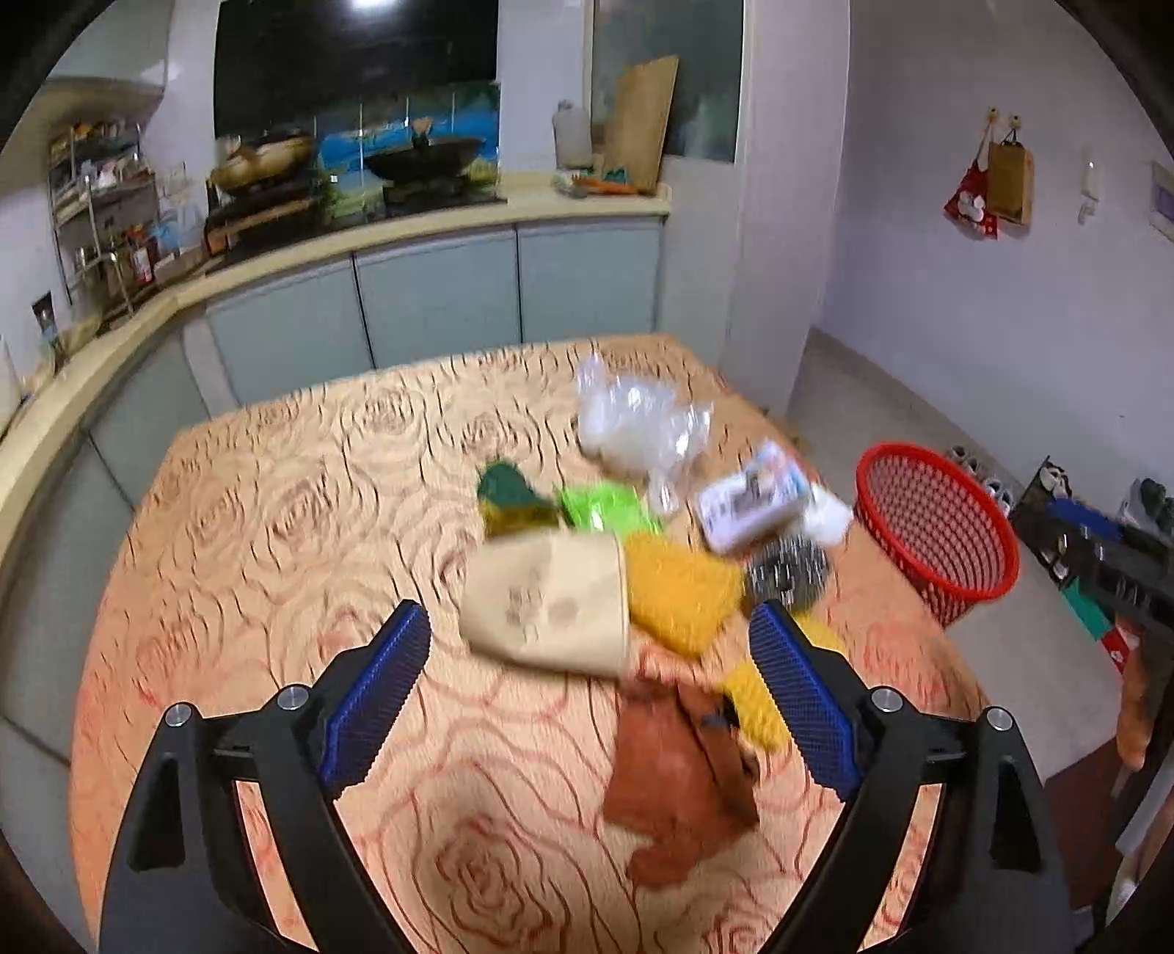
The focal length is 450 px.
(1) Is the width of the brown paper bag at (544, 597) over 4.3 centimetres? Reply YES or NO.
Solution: YES
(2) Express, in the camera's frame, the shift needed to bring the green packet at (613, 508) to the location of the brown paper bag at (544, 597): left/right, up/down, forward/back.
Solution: 3.9 centimetres left; 4.2 centimetres down; 7.6 centimetres back
